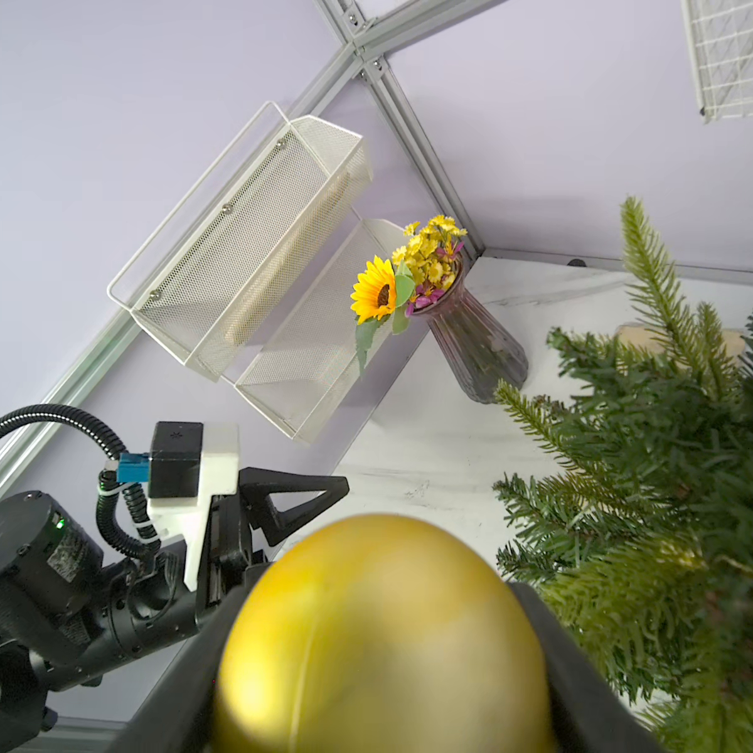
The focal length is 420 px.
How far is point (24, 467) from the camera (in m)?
0.506
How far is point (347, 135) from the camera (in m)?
0.503
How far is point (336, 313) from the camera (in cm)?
67.2
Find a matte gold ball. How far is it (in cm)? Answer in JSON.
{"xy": [385, 652], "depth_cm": 6.4}
